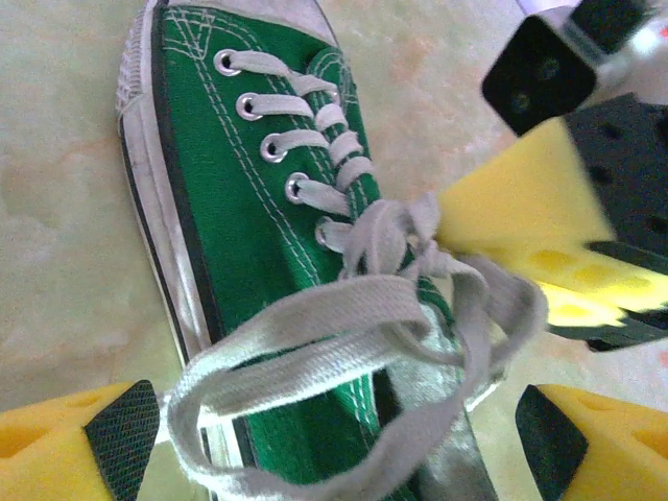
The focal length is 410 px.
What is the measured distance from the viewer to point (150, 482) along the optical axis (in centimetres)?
10.2

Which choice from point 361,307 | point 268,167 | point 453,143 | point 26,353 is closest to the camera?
point 361,307

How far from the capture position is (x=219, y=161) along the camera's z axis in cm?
12.1

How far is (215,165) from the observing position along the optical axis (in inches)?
4.70

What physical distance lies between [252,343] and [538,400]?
0.065 metres

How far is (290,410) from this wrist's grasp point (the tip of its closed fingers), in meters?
0.014

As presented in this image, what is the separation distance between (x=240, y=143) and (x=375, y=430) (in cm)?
9.3

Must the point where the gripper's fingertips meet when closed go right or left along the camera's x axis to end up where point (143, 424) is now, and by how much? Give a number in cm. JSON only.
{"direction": "left", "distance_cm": 4.5}

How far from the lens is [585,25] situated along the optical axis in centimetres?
15.2

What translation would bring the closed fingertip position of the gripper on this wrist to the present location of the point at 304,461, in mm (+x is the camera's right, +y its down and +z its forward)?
(-8, 20, 1)

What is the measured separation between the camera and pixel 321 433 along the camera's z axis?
3.93 inches

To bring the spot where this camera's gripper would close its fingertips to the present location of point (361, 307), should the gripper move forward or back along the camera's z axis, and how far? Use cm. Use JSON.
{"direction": "back", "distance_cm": 1.8}

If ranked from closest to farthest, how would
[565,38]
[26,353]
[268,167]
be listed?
[26,353] → [268,167] → [565,38]

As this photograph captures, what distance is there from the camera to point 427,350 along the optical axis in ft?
0.274

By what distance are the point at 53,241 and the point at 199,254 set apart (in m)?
0.043

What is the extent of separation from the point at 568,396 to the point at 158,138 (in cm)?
12.1

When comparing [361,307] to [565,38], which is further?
[565,38]

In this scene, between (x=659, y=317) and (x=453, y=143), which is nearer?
(x=659, y=317)

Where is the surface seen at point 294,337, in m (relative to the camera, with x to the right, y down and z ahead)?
(-0.007, 0.017, 0.078)

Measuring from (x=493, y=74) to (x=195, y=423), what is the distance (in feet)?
0.587

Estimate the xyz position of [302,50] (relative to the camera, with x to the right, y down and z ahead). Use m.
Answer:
(-0.012, -0.073, 0.149)

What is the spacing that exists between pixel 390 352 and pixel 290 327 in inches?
0.83

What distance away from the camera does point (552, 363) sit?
0.765 ft

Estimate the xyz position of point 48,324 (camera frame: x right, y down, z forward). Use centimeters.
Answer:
(-7.3, 1.9, 10.4)

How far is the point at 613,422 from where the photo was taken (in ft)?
0.232

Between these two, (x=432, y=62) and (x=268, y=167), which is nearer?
(x=268, y=167)

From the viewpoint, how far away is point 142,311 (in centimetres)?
11.8
